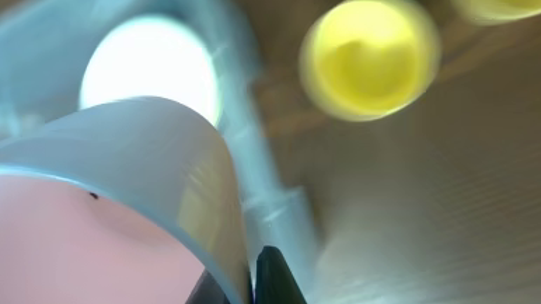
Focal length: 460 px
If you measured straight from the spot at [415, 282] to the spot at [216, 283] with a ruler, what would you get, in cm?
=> 32.9 cm.
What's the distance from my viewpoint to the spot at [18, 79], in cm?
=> 43.8 cm.
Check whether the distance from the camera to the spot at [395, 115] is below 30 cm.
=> No.
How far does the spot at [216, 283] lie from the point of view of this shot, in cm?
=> 8.0 cm.
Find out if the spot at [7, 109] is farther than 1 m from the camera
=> No.
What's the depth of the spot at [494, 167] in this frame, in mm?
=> 351 mm.
